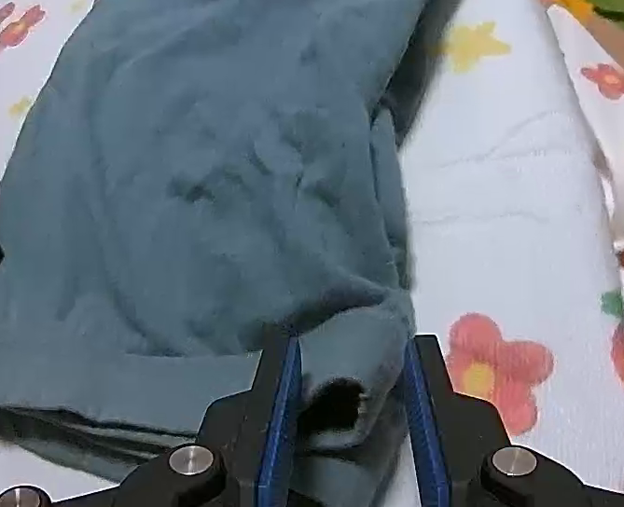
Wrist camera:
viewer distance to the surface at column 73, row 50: 29.3 cm.
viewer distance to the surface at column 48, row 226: 22.5 cm.
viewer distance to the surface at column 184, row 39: 25.7 cm.
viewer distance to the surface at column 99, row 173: 22.8 cm.
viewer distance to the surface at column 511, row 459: 7.8 cm.
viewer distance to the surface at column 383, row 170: 17.6 cm.
